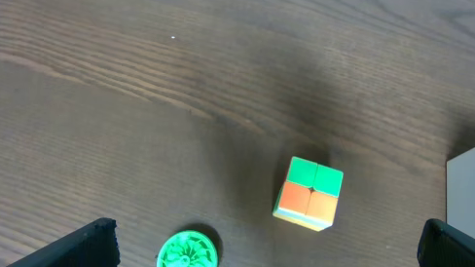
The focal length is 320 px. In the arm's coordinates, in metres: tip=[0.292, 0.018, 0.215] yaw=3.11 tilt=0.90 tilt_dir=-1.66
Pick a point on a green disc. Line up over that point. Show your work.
Green disc: pixel (187, 260)
Spot straight below the gripper: (243, 261)
Gap right in the picture ~ -0.049 m
Gap up in the picture ~ -0.001 m
Picture right, in the arm's axes = (cos(yaw), sin(yaw)) = (cos(3.11), sin(3.11)) = (-1.000, 0.032)
Picture up, in the arm's axes = (-sin(yaw), cos(yaw)) = (-0.032, -1.000)
Move = gap right * picture right + gap up * picture up = -0.049 * (-1.000, 0.032) + (-0.001) * (-0.032, -1.000) = (0.049, -0.001) m
Goal = tip + move = (0.292, 0.018) + (0.049, -0.001) = (0.341, 0.017) m
Length of the move = sqrt(0.049**2 + (-0.001)**2) = 0.049 m
Lined up to begin with (within 0.02 m)? 0.049 >= 0.02, so no
